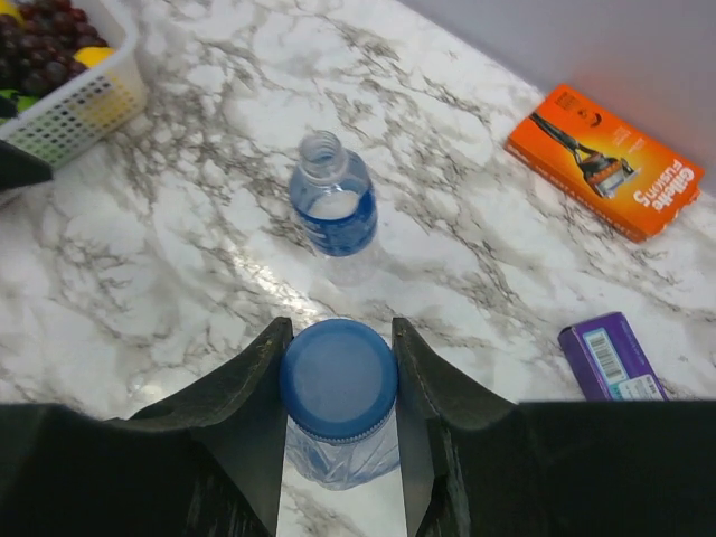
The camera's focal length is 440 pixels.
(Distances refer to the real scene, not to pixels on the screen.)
**How far is the spot at pixel x=5, y=313 away from the spot at pixel x=46, y=360?**
7.9 cm

**Length of the straight line joining the spot at pixel x=200, y=128 and the spot at pixel x=510, y=176?**
37.3 cm

**What depth does the camera see the spot at pixel x=510, y=176 at?**
48.5 cm

